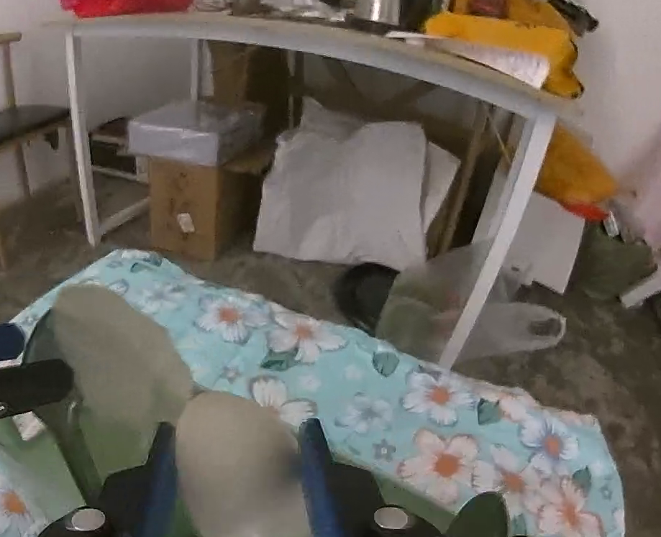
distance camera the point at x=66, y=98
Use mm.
1450 millimeters
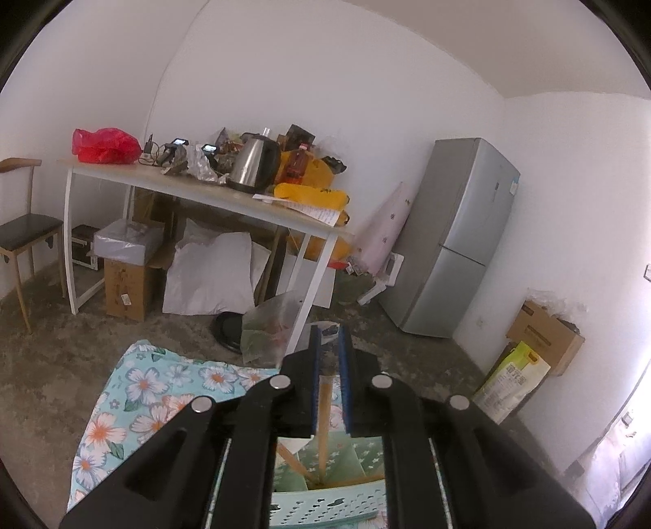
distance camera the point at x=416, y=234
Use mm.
1914 millimeters
